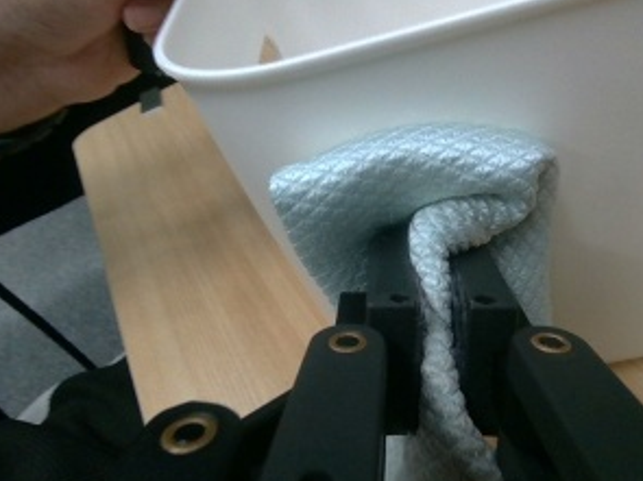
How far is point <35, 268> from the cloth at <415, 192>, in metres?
Around 1.625 m.
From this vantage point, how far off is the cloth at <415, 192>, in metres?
About 0.090 m from the camera.
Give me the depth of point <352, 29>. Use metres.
0.244 m, roughly.
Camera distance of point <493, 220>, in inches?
Approximately 3.6 in.
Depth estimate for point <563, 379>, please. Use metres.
Looks like 0.059 m.
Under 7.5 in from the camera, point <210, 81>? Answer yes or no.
Yes
